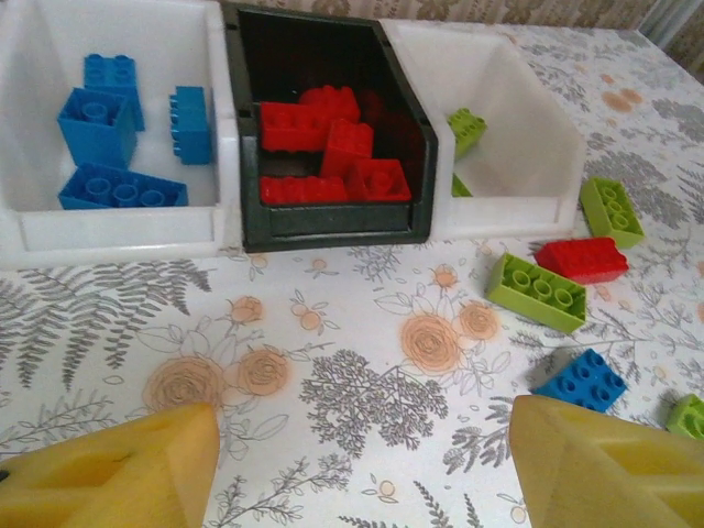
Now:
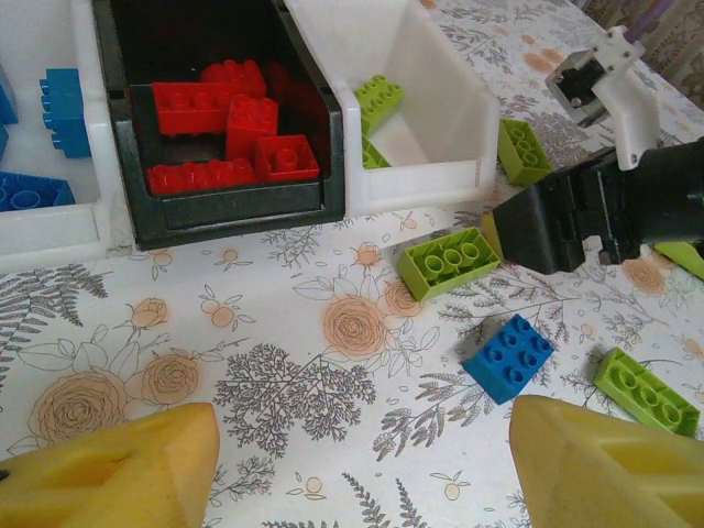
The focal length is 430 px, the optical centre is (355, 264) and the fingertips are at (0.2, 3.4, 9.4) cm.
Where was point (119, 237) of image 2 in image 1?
[230, 238]
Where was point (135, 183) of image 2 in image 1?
[251, 192]
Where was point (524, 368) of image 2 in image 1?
[596, 401]
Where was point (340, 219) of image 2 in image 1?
[422, 241]
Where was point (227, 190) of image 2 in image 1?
[326, 205]
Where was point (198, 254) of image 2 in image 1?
[290, 261]
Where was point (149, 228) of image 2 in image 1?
[255, 233]
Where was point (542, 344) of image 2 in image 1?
[616, 381]
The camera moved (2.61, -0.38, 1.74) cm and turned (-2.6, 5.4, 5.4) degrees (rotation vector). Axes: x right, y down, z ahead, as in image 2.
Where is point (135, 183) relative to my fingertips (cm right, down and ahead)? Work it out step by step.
Match in image 1: (251, 192)
Lens distortion: small
With the camera's turn undone = (251, 192) rotated by (2.6, -5.4, -5.4) degrees = (198, 182)
Parallax in x = 198 - 135 = 63 px
Pixels from centre = 198 - 355 = -157 px
Depth = (focal length * move right - pixels from centre * move ahead) / parallax = (430 * 2.61 - (-157) * 1.74) / 63 = (1122.3 - (-273.18)) / 63 = 1395.48 / 63 = 22.2 cm
Right of the camera = (x - centre x) * depth / focal length = (135 - 355) * 22.2 / 430 = -11.4 cm
Down from the camera = (y - centre y) * depth / focal length = (183 - 264) * 22.2 / 430 = -4.2 cm
From the fingertips = (right, down, depth) - fingertips = (-11.4, -4.2, 22.2) - (0.2, 3.4, 9.4) = (-11.6, -7.6, 12.8) cm
Between the fingers? no
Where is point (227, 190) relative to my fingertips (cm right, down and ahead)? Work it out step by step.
Match in image 1: (326, 205)
Lens distortion: small
With the camera's turn undone = (326, 205) rotated by (2.6, -5.4, -5.4) degrees = (278, 189)
Parallax in x = 278 - 227 = 51 px
Pixels from centre = 278 - 355 = -77 px
Depth = (focal length * move right - pixels from centre * move ahead) / parallax = (430 * 2.61 - (-77) * 1.74) / 51 = (1122.3 - (-133.98)) / 51 = 1256.28 / 51 = 24.6 cm
Right of the camera = (x - centre x) * depth / focal length = (227 - 355) * 24.6 / 430 = -7.3 cm
Down from the camera = (y - centre y) * depth / focal length = (190 - 264) * 24.6 / 430 = -4.2 cm
From the fingertips = (right, down, depth) - fingertips = (-7.3, -4.2, 24.6) - (0.2, 3.4, 9.4) = (-7.5, -7.6, 15.2) cm
Between the fingers? no
